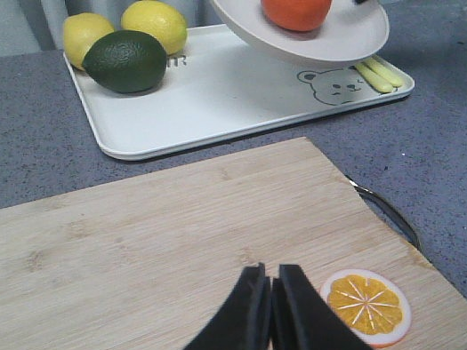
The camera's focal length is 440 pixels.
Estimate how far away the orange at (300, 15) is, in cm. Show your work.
Actual size ≈ 6.0 cm
Edge pixels: (266, 15), (326, 15)
Size in the image = 326 - 266 = 60 px
Distance from the camera = focal length × actual size / size in the image = 440 × 6.0 / 60 = 44.0 cm
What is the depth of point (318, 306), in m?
0.095
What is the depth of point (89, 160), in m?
0.407
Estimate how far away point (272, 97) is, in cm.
51.0
